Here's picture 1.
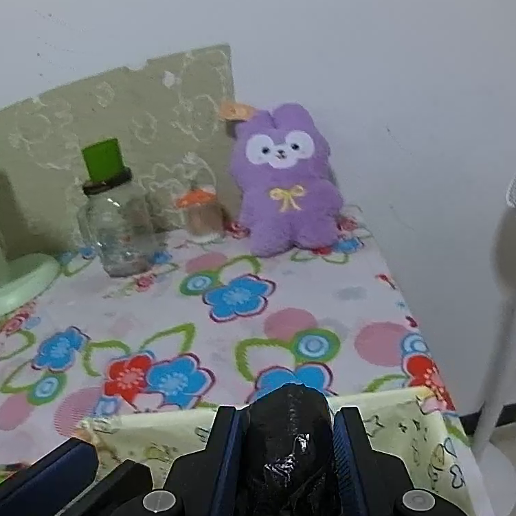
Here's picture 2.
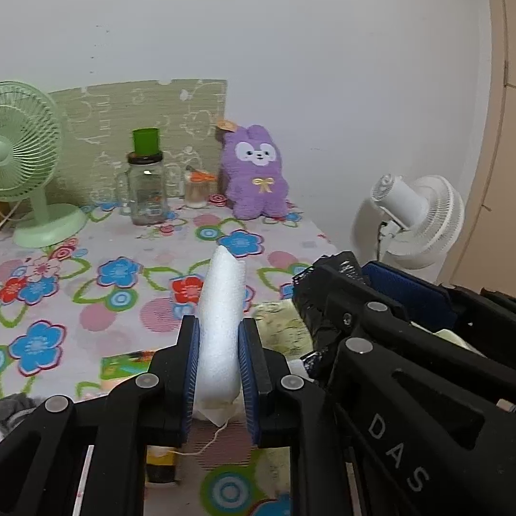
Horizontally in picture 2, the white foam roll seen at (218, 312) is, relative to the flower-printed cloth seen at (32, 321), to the right.
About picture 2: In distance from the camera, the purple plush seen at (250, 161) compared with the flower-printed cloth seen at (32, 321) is farther.
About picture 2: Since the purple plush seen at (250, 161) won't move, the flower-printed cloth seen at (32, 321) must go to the right in the image to meet it.
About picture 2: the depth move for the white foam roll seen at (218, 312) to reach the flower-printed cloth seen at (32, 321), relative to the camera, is farther
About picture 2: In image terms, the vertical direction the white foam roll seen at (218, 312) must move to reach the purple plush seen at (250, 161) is up.
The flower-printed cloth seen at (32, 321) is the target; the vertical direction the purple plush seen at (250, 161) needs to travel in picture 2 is down.
